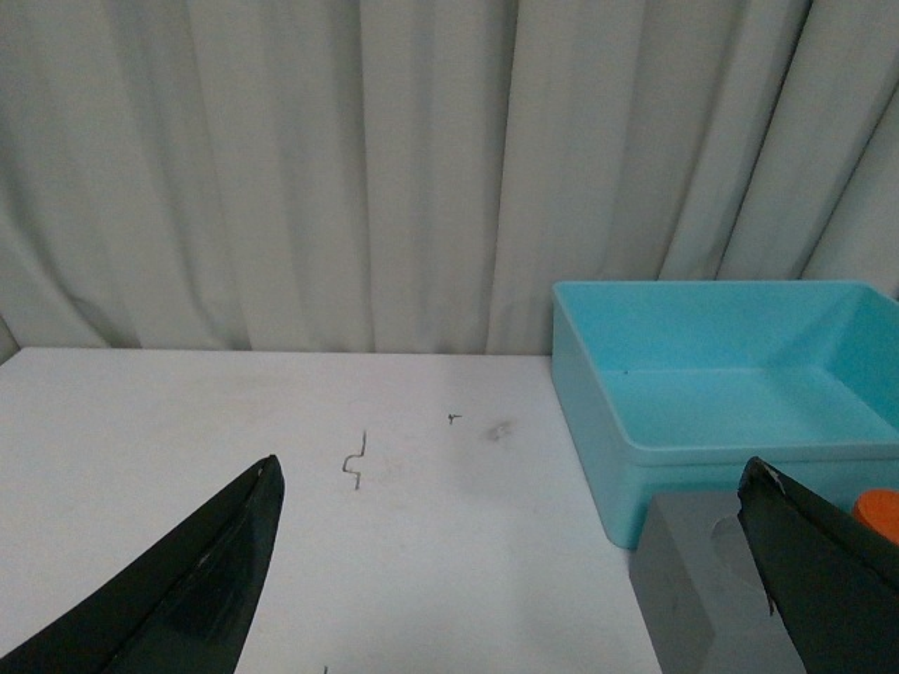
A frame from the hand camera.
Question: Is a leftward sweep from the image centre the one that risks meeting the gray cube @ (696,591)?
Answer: no

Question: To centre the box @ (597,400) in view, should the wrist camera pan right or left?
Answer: right

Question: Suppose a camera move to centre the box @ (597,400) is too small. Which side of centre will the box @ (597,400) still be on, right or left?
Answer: right

